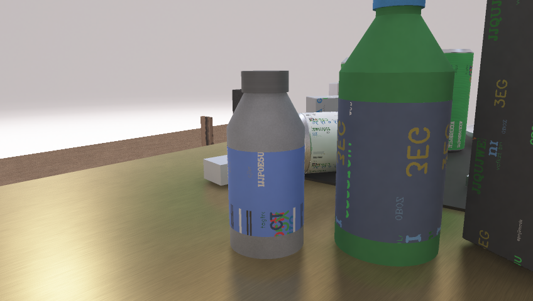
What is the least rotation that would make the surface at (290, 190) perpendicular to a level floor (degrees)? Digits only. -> 0
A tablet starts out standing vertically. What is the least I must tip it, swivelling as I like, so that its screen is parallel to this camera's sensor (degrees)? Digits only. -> 12
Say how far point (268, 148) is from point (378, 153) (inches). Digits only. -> 2.5
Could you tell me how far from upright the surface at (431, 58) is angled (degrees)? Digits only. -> 33
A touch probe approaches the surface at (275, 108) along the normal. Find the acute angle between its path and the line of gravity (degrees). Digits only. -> 62
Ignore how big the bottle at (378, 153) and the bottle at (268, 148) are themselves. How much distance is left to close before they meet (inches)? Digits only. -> 0.8
